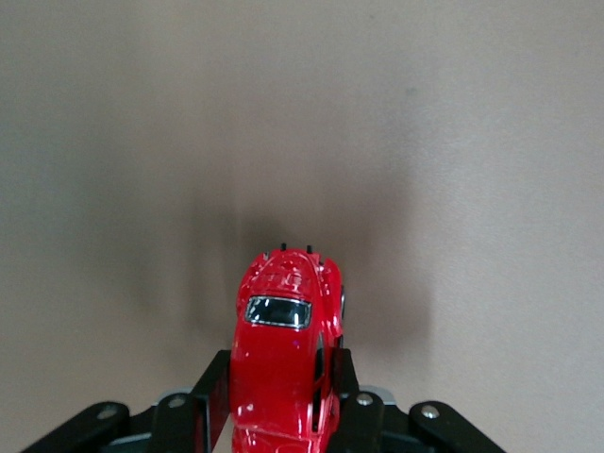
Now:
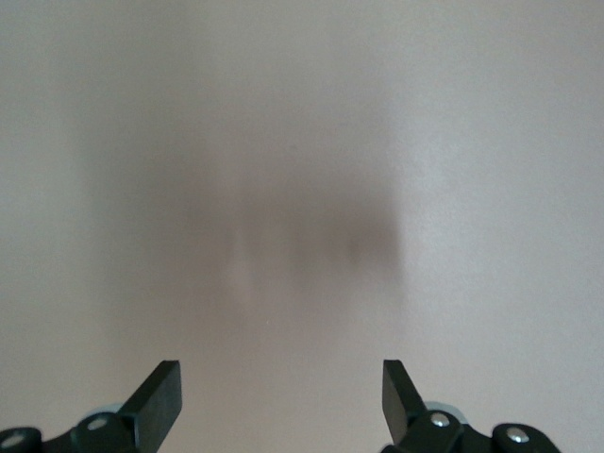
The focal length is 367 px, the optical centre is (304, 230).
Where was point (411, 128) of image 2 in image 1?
out of view
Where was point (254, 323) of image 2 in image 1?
hidden
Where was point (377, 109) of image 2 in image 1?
[567, 34]
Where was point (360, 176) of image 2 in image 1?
[519, 149]
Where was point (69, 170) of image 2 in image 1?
[27, 105]
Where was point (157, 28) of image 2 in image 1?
out of view
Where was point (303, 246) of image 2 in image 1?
[406, 256]
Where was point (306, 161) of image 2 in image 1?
[428, 117]
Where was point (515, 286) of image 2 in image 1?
out of view
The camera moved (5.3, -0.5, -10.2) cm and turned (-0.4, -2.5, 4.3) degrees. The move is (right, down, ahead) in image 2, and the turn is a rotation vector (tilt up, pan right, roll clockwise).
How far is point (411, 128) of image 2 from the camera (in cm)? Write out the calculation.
Same point in image 1: out of view, so can't triangulate
Depth ≈ 23.3 cm
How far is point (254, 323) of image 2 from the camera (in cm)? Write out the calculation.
Same point in image 1: hidden, so can't triangulate
Depth ≈ 27.5 cm
